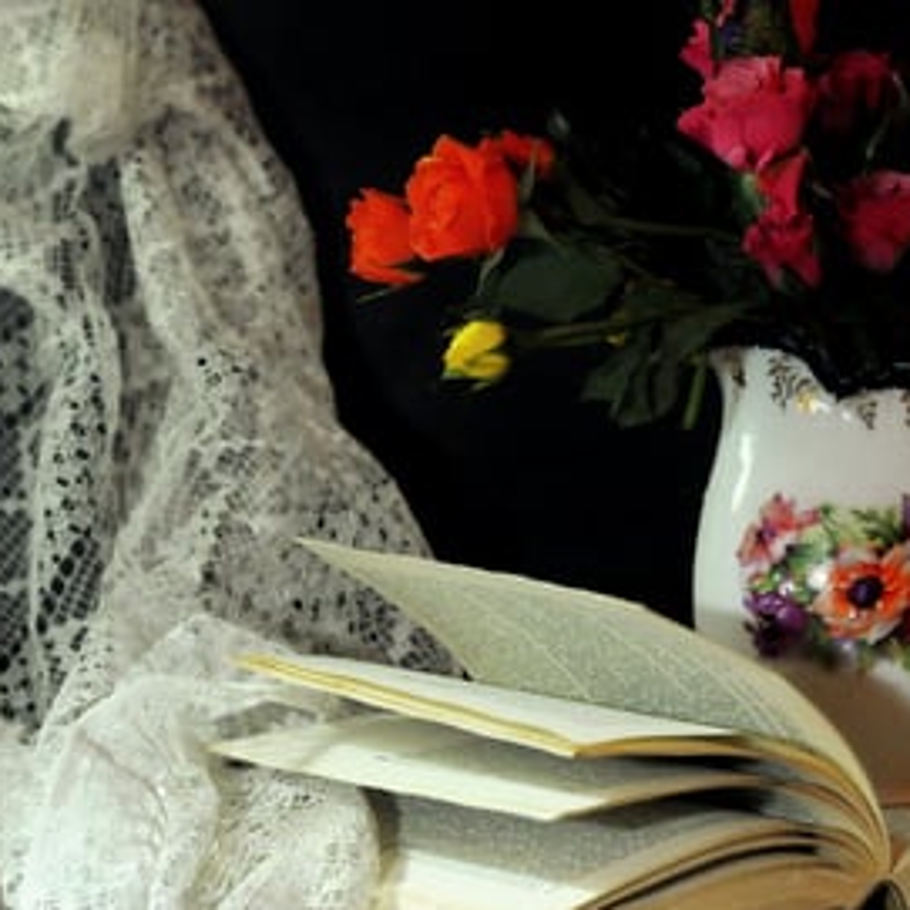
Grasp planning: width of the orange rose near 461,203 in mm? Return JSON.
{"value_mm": 33}

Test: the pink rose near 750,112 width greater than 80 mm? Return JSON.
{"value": false}

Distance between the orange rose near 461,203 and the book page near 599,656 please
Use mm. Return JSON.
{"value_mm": 138}

